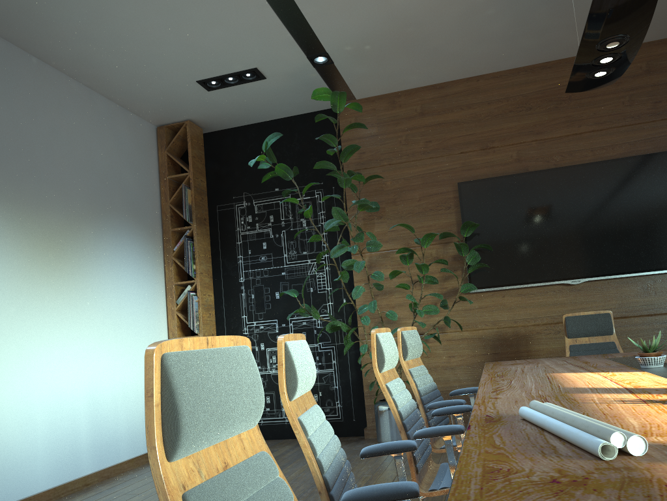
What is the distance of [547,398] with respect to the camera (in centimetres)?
218

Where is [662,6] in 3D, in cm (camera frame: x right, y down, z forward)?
(289, -237, 506)

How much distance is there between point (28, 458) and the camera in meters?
4.43

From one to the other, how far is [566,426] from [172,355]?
0.97 meters

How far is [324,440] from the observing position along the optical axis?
1.90 m

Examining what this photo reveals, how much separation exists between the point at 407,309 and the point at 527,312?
1.22m

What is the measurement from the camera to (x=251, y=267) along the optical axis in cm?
679

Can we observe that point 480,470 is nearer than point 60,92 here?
Yes

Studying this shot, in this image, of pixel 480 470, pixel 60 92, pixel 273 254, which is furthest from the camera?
pixel 273 254

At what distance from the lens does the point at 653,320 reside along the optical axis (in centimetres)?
550

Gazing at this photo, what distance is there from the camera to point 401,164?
20.6ft

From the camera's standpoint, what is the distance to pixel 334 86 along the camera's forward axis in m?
6.10

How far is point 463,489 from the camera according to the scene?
107cm

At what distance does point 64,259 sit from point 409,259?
315 centimetres

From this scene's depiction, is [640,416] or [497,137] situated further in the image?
[497,137]

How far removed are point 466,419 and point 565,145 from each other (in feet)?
9.68

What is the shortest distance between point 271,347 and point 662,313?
13.2 feet

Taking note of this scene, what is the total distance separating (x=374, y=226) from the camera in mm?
6312

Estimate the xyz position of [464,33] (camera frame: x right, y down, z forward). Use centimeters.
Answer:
(119, -220, 522)

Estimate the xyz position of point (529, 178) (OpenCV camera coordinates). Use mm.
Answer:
(1981, -998, 5839)

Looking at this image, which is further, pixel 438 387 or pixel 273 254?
pixel 273 254

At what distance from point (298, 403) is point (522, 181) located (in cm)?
468

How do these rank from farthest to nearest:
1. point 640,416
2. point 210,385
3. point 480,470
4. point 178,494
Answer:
point 640,416 > point 480,470 > point 210,385 > point 178,494
